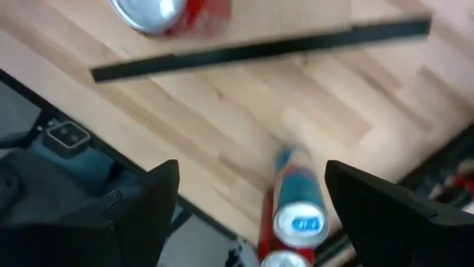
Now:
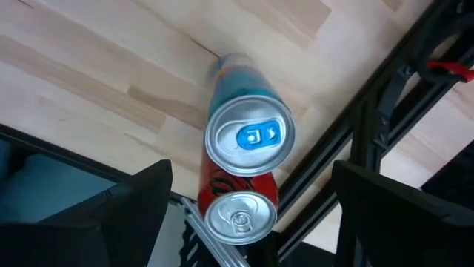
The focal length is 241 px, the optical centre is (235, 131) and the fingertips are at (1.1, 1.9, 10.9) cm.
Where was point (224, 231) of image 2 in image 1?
out of view
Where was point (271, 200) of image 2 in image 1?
[308, 262]
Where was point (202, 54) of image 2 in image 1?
[273, 142]
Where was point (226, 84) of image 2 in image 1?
[290, 186]
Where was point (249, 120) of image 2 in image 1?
[301, 215]
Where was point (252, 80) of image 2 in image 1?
[307, 187]
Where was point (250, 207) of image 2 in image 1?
[293, 263]
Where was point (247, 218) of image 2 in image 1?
out of view
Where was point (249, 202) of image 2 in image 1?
[293, 260]
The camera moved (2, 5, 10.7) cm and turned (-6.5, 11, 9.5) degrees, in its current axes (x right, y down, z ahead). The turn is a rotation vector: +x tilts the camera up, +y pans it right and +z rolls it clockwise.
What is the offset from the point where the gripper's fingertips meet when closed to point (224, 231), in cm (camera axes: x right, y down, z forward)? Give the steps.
Same point in image 1: out of view, so can't triangulate
Estimated depth ≈ 18.5 cm
Right of the camera = (x − centre x) × depth ÷ focal length = (224 − 235) × 18.5 ÷ 241 = -0.8 cm
Down from the camera = (y − centre y) × depth ÷ focal length = (231 − 131) × 18.5 ÷ 241 = 7.7 cm
Offset = (right, down, depth) − fingertips = (-0.8, 7.7, 18.5) − (1.1, 1.9, 10.9) = (-1.9, 5.8, 7.6) cm
Would the fingertips close on that exact spot? no
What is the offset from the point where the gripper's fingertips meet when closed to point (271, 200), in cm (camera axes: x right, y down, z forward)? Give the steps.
Same point in image 1: (308, 262)
Lens distortion: small, but the parallax is too slight for a reliable depth
Estimated depth ≈ 18.0 cm
Right of the camera = (x − centre x) × depth ÷ focal length = (271 − 235) × 18.0 ÷ 241 = 2.7 cm
Down from the camera = (y − centre y) × depth ÷ focal length = (200 − 131) × 18.0 ÷ 241 = 5.2 cm
Offset = (right, down, depth) − fingertips = (2.7, 5.2, 18.0) − (1.1, 1.9, 10.9) = (1.6, 3.3, 7.1) cm
Would the fingertips close on that exact spot? no
